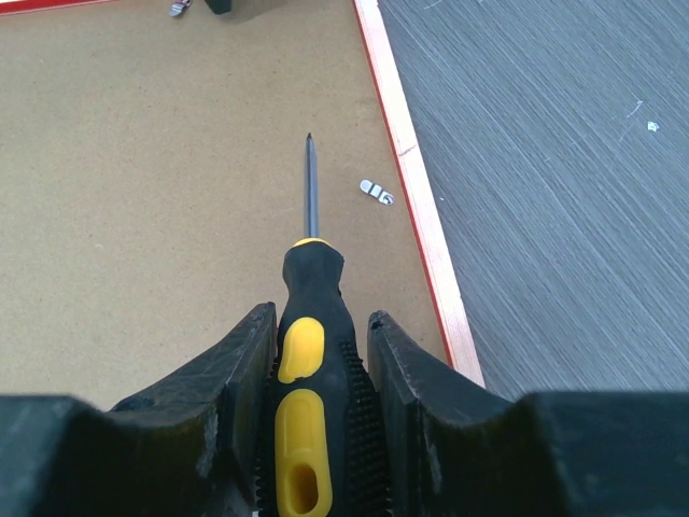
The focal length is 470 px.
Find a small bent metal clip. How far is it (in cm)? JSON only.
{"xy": [373, 189], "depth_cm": 29.1}
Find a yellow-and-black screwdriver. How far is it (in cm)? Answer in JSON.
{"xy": [322, 473], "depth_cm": 9.7}
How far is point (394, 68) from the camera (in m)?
0.31
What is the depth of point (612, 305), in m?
0.29
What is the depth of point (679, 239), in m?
0.30
